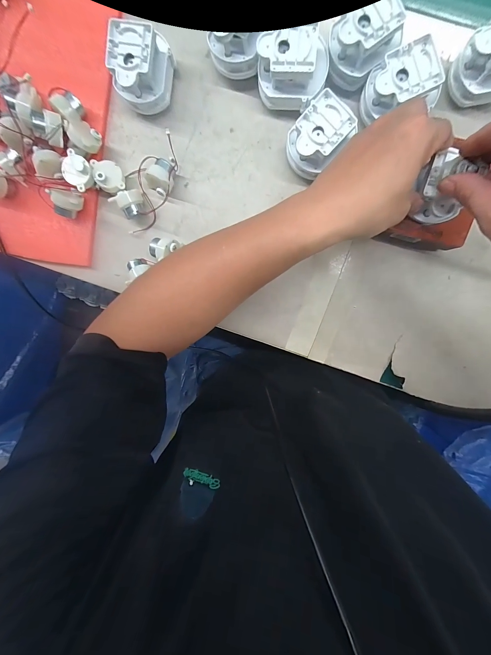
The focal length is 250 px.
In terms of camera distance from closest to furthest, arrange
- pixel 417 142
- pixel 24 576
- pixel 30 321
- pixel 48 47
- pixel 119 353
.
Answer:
pixel 24 576
pixel 417 142
pixel 119 353
pixel 48 47
pixel 30 321

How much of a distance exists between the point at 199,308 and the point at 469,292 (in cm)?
31.5

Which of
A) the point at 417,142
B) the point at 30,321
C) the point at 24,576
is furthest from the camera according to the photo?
the point at 30,321

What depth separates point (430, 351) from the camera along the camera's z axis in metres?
0.309

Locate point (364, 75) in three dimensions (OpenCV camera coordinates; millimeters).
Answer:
(120, -253, 250)

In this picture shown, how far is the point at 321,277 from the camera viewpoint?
0.994ft

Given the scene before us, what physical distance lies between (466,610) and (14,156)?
549 millimetres

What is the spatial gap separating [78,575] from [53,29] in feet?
1.663

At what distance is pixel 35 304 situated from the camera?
24.60 inches

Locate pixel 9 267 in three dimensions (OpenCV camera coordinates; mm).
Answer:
(-528, -134, 557)

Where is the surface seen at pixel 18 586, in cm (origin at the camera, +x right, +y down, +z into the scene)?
(-10.5, 12.0, 11.5)

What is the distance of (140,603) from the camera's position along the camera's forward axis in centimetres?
12.1

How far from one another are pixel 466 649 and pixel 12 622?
8.68 inches

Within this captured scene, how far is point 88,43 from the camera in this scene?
0.286 metres

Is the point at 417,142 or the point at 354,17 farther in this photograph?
the point at 354,17

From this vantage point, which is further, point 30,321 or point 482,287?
point 30,321

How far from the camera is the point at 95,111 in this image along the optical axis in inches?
11.44

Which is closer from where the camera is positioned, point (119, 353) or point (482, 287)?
point (119, 353)

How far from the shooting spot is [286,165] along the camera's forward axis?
289 mm

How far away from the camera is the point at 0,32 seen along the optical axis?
283 millimetres

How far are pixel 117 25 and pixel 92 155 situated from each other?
0.119 meters

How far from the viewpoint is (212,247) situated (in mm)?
203

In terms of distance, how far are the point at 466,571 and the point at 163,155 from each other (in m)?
0.457
